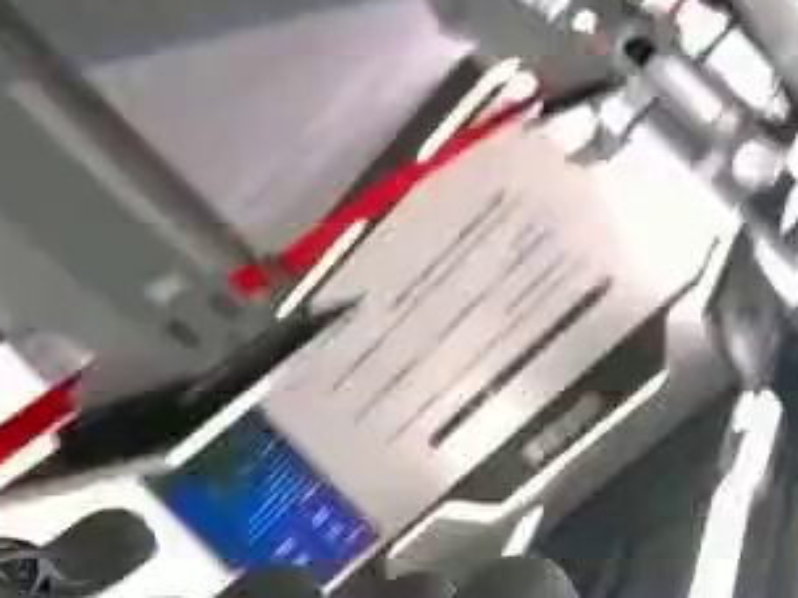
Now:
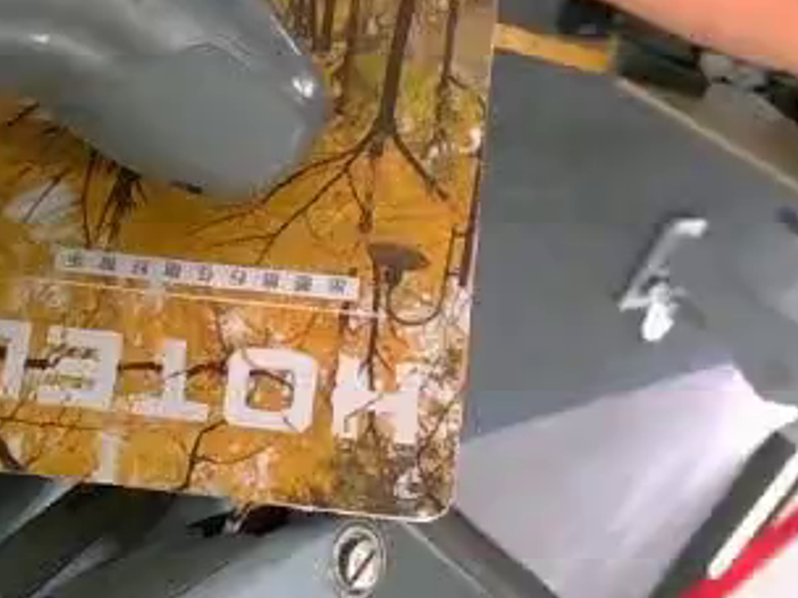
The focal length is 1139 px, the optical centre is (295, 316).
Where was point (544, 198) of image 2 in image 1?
out of view
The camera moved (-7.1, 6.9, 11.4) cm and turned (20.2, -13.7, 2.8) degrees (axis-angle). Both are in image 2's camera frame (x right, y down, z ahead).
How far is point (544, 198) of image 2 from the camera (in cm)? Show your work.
In image 1: out of view, so can't triangulate
Depth ~ 281.9 cm
